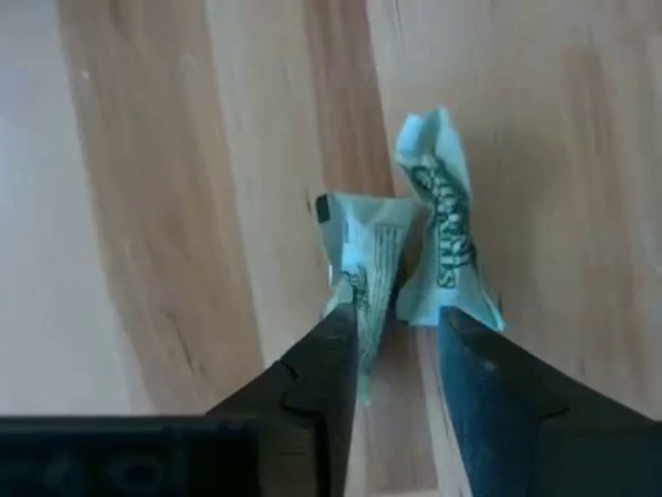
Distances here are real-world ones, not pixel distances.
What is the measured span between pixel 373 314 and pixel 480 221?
0.127 feet

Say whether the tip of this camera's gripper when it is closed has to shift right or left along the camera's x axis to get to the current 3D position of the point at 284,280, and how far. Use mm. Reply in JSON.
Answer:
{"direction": "left", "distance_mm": 31}

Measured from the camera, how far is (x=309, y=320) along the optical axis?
128 mm

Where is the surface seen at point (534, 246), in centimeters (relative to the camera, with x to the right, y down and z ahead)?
(5.5, -0.1, 11.6)

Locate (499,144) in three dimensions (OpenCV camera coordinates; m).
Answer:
(0.045, -0.028, 0.116)

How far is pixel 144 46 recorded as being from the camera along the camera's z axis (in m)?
0.13

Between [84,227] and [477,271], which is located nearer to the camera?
[477,271]

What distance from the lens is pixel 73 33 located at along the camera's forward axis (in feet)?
0.45

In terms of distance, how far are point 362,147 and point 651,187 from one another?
0.252 ft

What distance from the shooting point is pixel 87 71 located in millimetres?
136

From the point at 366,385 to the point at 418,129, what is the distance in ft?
0.22

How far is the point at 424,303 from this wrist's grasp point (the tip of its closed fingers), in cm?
1.0

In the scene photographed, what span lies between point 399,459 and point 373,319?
0.150 ft

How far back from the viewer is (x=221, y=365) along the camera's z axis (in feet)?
0.44

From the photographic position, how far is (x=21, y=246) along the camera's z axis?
143 millimetres

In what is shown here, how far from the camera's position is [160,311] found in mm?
136

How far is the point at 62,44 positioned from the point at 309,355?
0.12 metres

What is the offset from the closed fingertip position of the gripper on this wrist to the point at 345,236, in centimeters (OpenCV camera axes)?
(-1.4, -2.3, 0.5)

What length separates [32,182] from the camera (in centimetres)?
14.1

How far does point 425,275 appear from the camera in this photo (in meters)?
0.11

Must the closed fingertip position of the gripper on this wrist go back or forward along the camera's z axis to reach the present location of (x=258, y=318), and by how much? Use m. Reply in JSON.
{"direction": "forward", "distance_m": 0.023}

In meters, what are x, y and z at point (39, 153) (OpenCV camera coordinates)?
(-0.088, -0.028, 0.140)

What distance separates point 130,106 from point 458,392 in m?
0.12
